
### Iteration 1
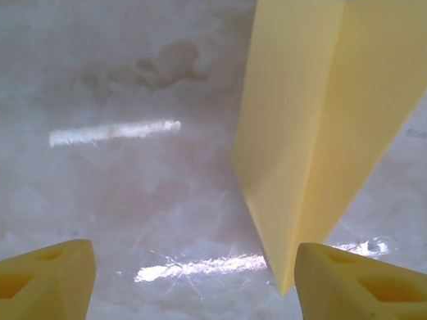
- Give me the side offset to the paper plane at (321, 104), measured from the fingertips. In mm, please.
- right 80mm

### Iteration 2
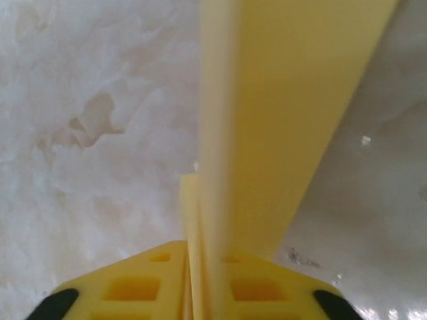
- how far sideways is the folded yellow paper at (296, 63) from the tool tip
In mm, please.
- right 38mm
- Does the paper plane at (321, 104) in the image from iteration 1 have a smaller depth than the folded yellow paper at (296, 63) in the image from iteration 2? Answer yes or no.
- no
